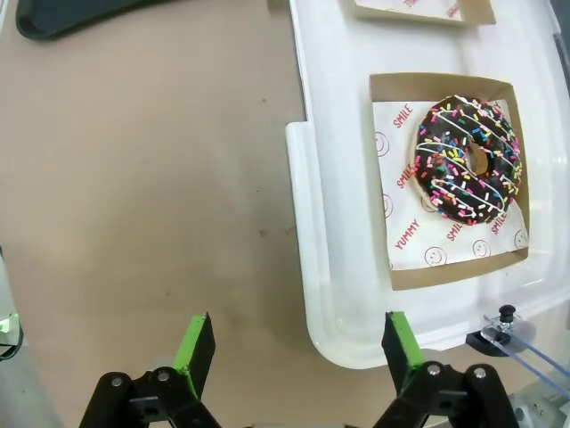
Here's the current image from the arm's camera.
Question: In three-dimensional space, how far apart are the spot at pixel (323, 73) and the spot at pixel (285, 220) in cm? Leave out the unit.
Answer: 11.2

Question: Give me the range from the camera to the spot at pixel (505, 262). Use cm. Leave out the unit.
Answer: 21.0

Question: How far does the camera sit from the spot at pixel (130, 162) in cm? Leave out the unit.
Answer: 22.5

Question: Length of the straight line joining the spot at pixel (130, 162) and the spot at pixel (490, 308) in cm? Leave out the unit.
Answer: 32.1

Question: Looking at this photo, what's the depth of the spot at pixel (490, 308) in cm? Leave out the unit.
Answer: 23.3

Question: If I'm looking through this camera, how far away is the spot at pixel (306, 32) in cm? Leave out the unit.
Answer: 21.3

Question: I want to know how far the spot at pixel (380, 301) is from the camera. Use cm. Leave out the unit.
Answer: 23.5

